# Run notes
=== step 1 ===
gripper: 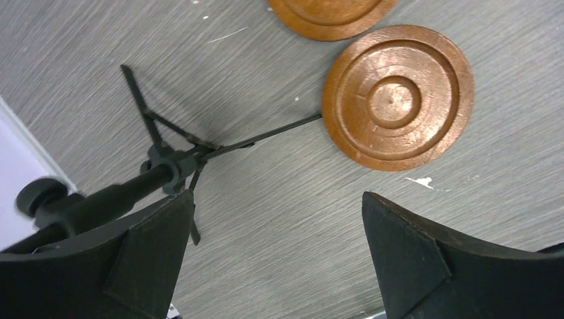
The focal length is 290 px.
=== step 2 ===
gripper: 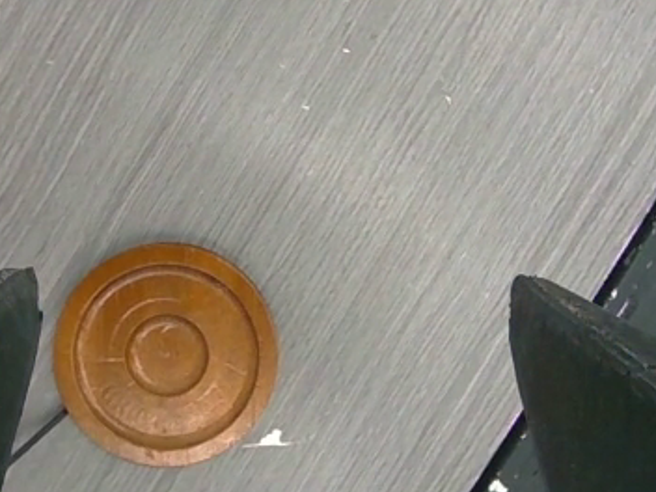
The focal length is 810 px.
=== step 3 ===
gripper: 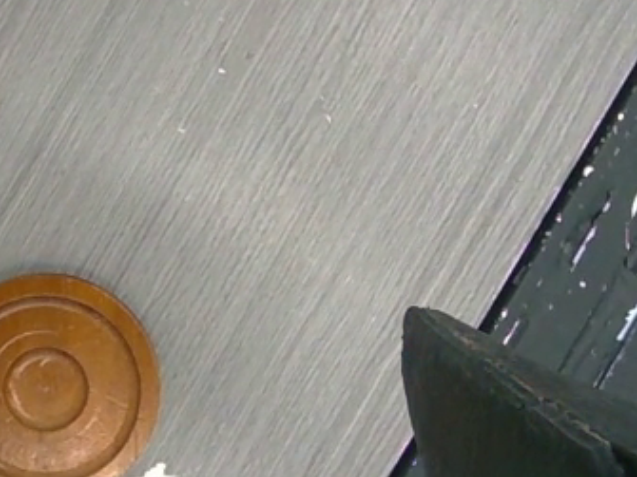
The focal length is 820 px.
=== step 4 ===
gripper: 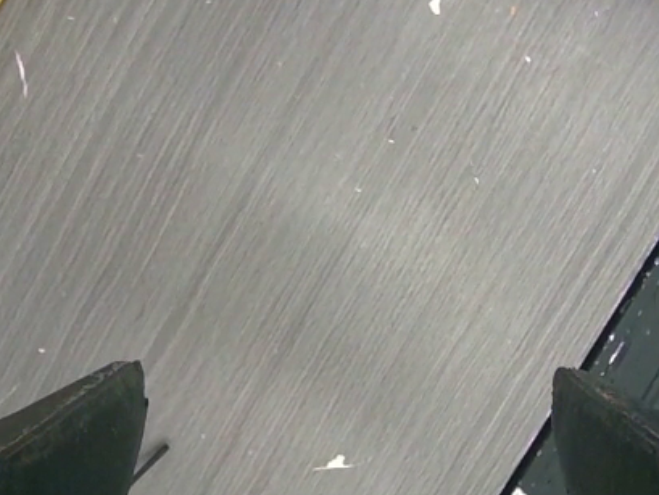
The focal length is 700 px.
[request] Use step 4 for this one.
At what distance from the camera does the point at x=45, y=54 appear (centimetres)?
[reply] The point at x=45, y=54 sits 41.0 cm from the camera.
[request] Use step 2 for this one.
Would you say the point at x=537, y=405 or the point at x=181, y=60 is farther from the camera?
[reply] In terms of distance to the camera, between the point at x=537, y=405 and the point at x=181, y=60 the larger belongs to the point at x=181, y=60.
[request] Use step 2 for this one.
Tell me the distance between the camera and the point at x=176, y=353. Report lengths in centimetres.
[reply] Relative to the camera, the point at x=176, y=353 sits at a depth of 39.8 cm.
